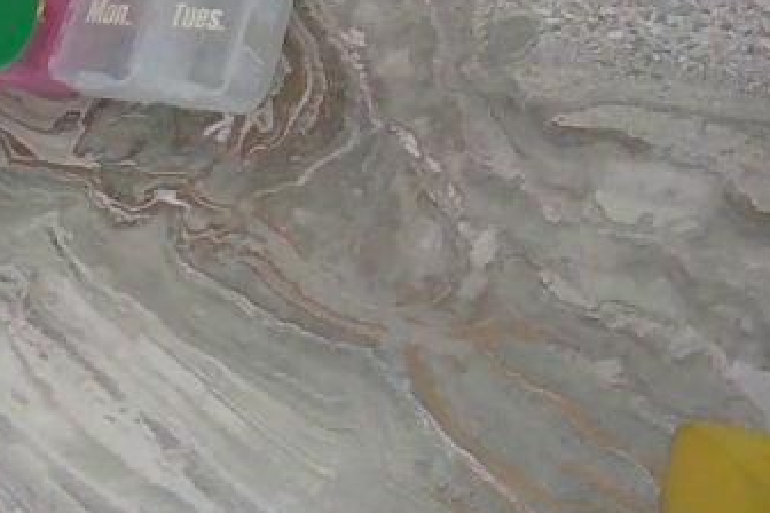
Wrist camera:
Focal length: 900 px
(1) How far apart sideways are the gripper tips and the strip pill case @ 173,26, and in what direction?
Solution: 0.034 m left.
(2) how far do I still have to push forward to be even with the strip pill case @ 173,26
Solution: 0.147 m.
